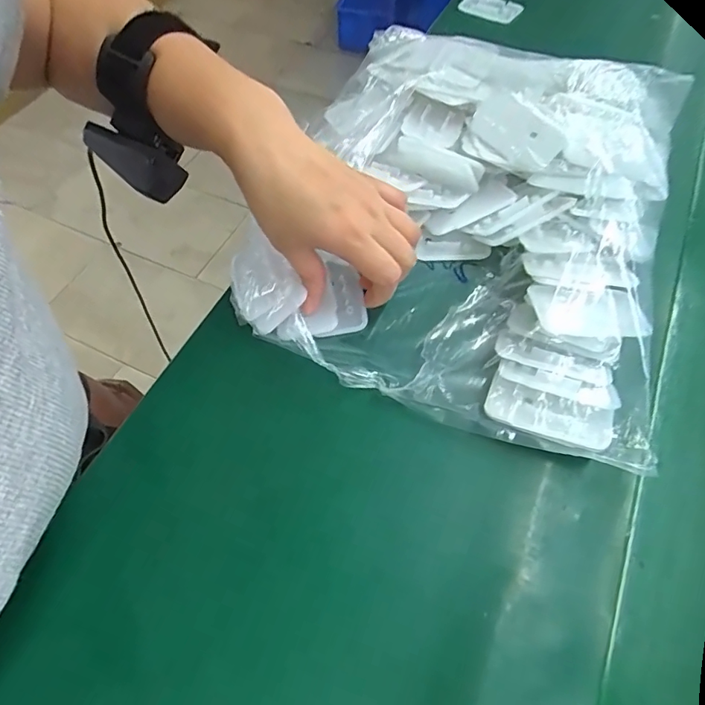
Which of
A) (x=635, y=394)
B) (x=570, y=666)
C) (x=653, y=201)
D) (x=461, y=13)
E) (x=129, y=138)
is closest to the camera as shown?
(x=570, y=666)

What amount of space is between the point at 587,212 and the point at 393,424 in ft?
0.619

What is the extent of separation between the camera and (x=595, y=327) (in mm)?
283

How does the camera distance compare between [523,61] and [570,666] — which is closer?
[570,666]

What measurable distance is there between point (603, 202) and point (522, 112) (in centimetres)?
8.2

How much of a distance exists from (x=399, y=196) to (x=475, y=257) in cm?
7.9

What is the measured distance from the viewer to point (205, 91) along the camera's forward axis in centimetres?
26.6

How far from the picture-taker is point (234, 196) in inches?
49.42

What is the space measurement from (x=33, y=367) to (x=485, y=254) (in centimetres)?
28.8

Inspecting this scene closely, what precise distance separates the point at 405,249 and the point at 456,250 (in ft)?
0.209

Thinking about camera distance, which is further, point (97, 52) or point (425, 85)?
point (425, 85)

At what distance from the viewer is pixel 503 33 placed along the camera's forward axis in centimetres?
53.3

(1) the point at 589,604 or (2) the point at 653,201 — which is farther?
(2) the point at 653,201

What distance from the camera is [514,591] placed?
0.249 meters

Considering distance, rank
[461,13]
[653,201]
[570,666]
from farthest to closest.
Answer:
1. [461,13]
2. [653,201]
3. [570,666]

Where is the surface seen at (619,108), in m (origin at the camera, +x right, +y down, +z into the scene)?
(0.185, -0.169, 0.342)

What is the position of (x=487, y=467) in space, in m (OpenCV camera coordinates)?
(0.078, 0.067, 0.280)

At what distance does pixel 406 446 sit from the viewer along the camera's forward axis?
0.970ft

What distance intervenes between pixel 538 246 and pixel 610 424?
0.123 m

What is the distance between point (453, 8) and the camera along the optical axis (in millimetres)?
524

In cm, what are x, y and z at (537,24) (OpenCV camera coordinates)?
(18.6, -33.2, 49.8)

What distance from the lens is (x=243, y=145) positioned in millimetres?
265

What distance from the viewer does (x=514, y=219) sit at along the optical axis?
1.105 ft
